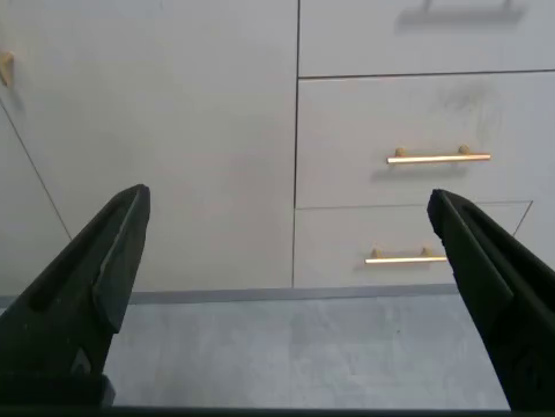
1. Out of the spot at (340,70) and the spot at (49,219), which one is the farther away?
the spot at (49,219)
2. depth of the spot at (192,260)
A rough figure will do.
77 centimeters
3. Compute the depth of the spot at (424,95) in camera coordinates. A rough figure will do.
53 centimeters
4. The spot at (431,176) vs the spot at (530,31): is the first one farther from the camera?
yes
